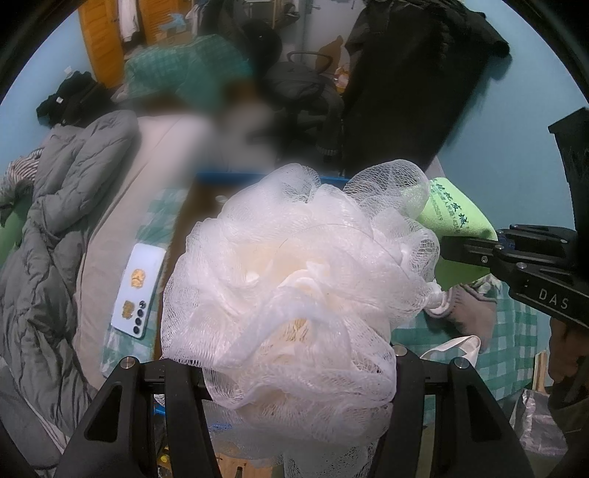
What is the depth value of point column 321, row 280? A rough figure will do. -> 3 in
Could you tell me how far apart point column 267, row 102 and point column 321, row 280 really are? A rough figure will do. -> 46 in
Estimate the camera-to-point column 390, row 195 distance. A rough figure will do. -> 4 in
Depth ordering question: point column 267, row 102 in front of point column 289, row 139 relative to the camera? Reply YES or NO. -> YES
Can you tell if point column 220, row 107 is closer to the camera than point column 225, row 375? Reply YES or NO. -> NO
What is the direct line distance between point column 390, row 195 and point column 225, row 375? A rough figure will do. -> 5 in
